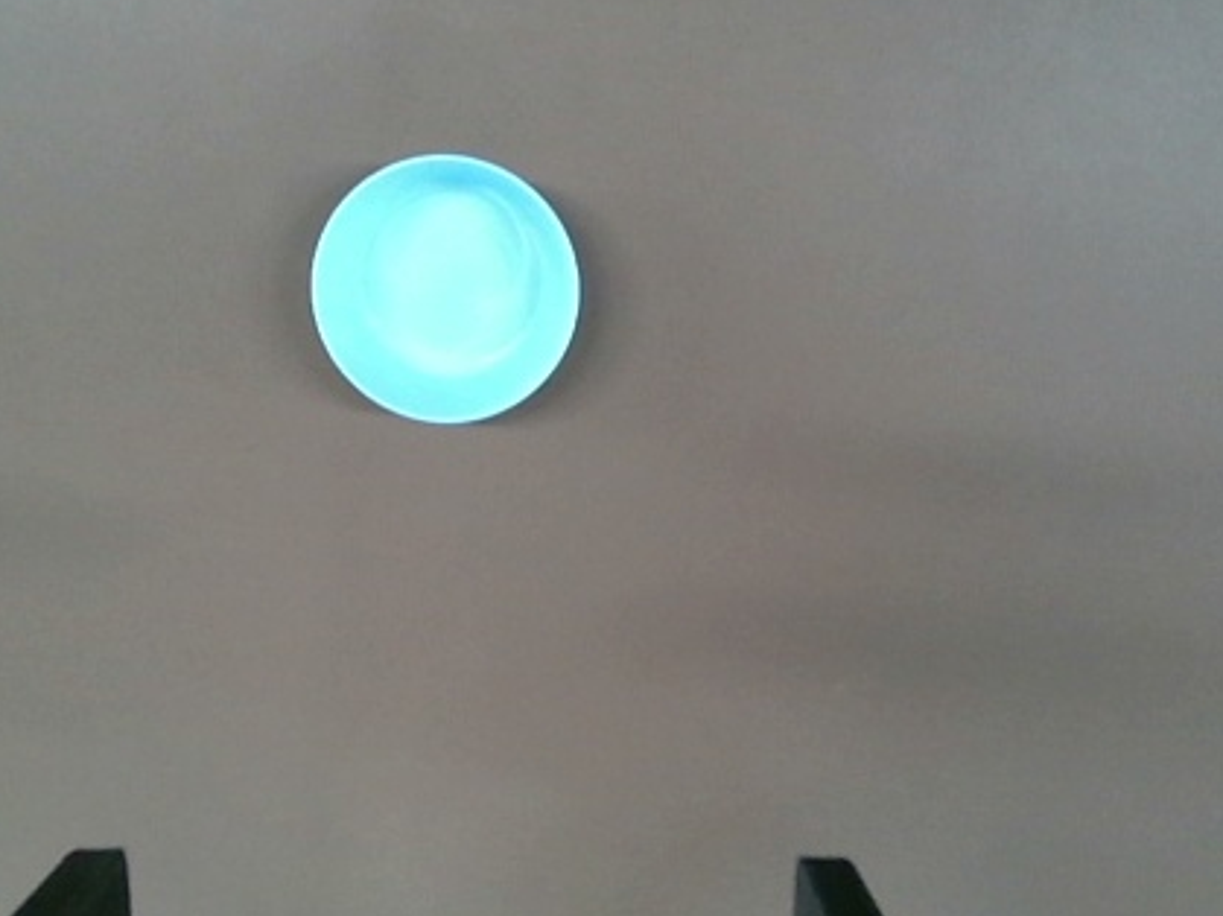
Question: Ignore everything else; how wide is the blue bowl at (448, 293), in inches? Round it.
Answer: I'd say 5 inches.

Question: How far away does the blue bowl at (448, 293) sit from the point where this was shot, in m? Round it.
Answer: The depth is 0.55 meters.

